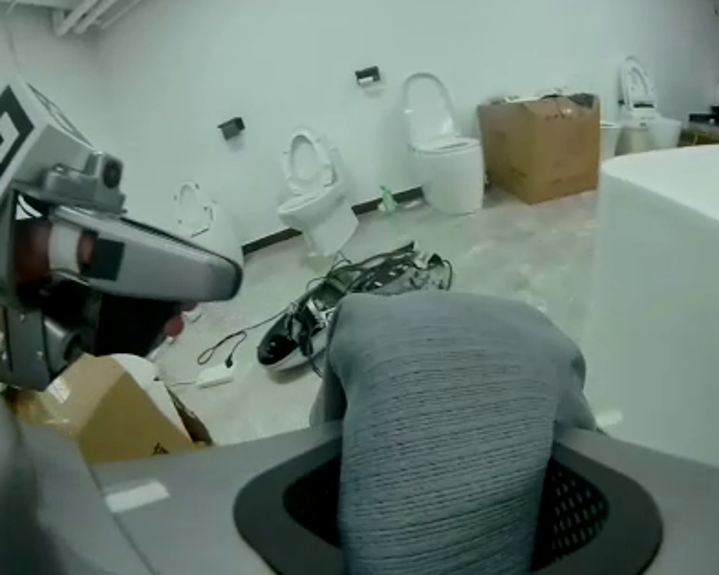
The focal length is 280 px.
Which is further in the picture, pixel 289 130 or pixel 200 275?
pixel 289 130

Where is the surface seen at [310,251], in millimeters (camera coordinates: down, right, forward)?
(-213, -302, 1733)

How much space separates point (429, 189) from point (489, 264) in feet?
3.12

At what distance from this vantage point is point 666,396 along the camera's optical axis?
21.7cm

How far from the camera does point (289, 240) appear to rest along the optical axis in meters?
2.45

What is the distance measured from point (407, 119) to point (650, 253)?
1924 mm

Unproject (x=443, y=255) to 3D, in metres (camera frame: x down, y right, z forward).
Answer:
(-0.163, 0.414, 1.336)

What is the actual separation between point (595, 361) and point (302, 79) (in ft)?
7.92

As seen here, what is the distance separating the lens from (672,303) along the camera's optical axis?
0.634ft

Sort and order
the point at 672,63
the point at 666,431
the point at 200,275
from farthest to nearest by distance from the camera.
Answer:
1. the point at 672,63
2. the point at 666,431
3. the point at 200,275

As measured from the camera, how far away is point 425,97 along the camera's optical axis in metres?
1.70

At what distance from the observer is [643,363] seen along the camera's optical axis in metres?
0.27

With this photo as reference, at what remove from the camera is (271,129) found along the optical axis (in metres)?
2.07

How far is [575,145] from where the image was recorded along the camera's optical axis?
120.0 centimetres

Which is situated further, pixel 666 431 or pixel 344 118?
pixel 344 118

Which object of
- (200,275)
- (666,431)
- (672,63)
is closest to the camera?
(200,275)

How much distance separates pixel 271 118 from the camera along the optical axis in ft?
6.63

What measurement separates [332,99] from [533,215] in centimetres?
167.5

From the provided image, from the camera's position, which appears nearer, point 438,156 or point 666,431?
point 666,431

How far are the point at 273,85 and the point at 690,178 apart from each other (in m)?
2.46

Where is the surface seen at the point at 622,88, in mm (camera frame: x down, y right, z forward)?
(-1854, 2175, 1381)

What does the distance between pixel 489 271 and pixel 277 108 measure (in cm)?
198.8

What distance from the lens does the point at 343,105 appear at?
1.93 m
